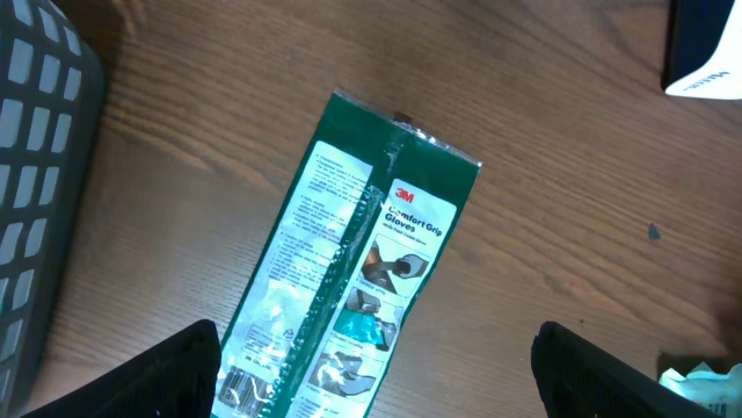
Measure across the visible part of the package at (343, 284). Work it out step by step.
Actual size: about 12.8 cm
Endpoints: (263, 249), (407, 313)
Size in the image = sqrt((407 - 263)^2 + (313 - 249)^2) = 158 px
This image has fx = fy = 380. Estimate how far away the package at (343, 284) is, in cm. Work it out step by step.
Depth = focal length * actual size / size in the image = 380 * 12.8 / 158 = 30.8 cm
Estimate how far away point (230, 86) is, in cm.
30.7
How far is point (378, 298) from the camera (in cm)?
30.5
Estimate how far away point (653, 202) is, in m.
0.339
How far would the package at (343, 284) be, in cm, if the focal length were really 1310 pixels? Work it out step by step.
Depth = focal length * actual size / size in the image = 1310 * 12.8 / 158 = 106.1 cm
